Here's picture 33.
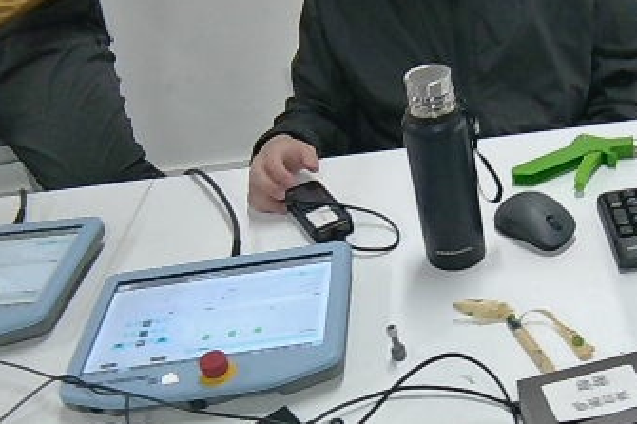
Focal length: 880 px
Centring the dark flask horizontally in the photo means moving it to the left.
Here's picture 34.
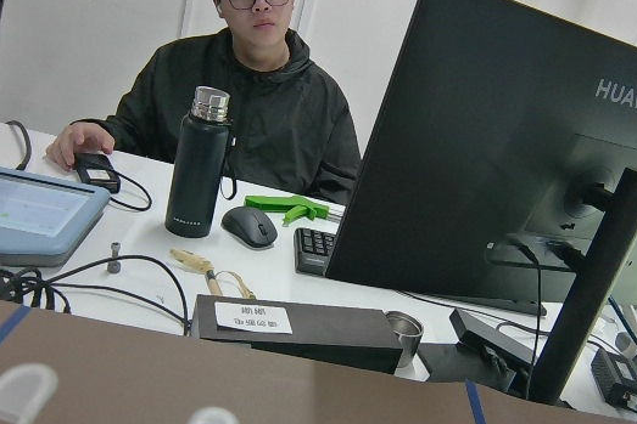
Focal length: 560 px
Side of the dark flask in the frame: left.
